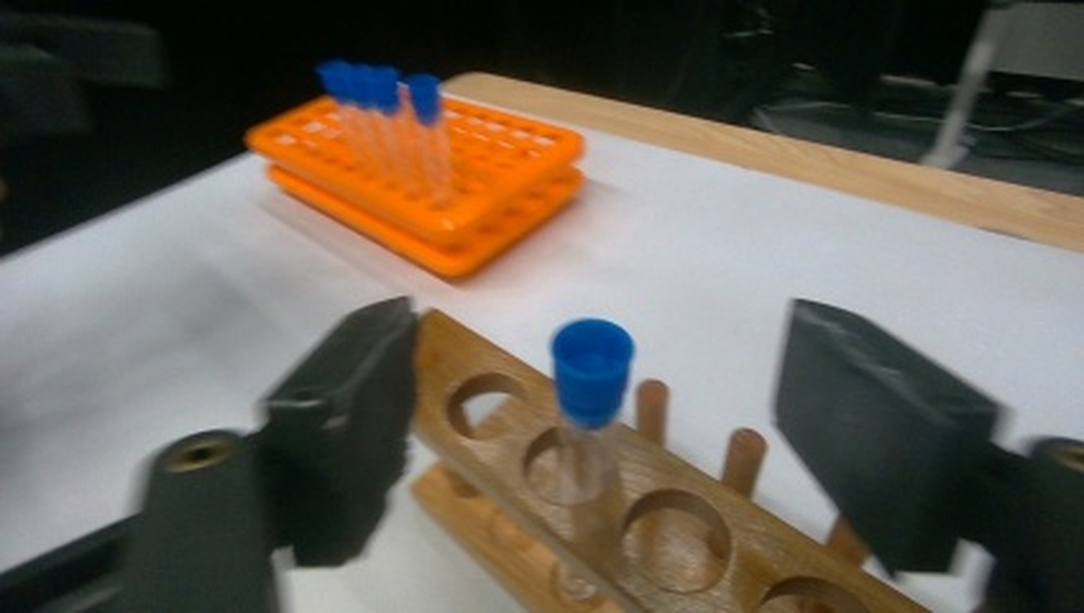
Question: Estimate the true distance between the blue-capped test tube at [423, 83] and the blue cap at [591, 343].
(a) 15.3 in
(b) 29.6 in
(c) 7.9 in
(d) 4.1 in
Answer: c

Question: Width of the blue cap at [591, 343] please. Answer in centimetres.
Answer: 1.3 cm

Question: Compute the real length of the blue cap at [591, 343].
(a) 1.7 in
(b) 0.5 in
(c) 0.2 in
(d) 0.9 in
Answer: d

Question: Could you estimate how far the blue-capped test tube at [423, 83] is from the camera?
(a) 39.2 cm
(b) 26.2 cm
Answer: b

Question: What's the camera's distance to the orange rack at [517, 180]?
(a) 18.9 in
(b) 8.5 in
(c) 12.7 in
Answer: c

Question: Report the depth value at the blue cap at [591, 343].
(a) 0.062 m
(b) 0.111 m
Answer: b

